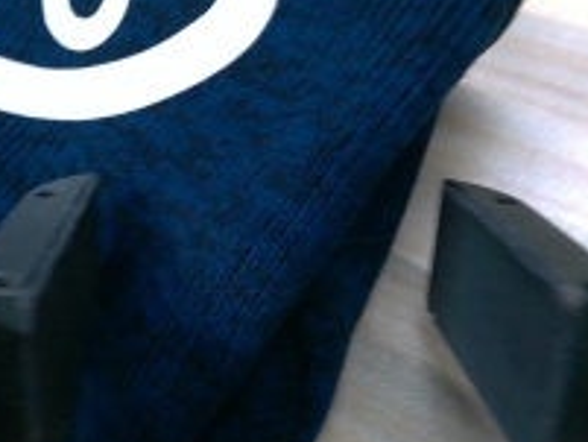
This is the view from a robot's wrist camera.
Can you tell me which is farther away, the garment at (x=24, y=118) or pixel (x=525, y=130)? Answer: pixel (x=525, y=130)
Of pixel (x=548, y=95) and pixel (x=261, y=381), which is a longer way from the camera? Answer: pixel (x=548, y=95)
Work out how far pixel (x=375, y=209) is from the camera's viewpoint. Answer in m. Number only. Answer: 0.103
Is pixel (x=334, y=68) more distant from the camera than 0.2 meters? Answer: No
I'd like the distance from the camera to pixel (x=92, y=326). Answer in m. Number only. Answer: 0.083
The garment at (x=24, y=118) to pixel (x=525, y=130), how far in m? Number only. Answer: 0.095
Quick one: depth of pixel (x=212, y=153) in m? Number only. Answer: 0.083
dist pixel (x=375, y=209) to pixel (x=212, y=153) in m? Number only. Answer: 0.032
